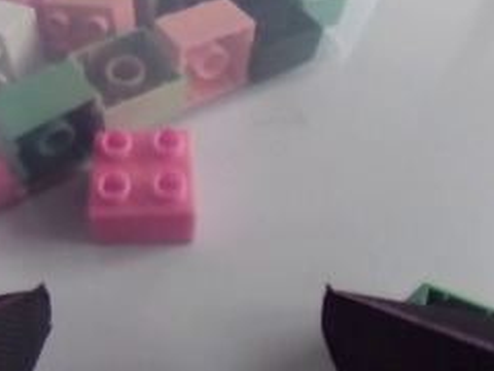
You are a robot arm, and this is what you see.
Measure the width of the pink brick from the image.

Probably around 0.030m.

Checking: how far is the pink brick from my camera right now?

0.137m.

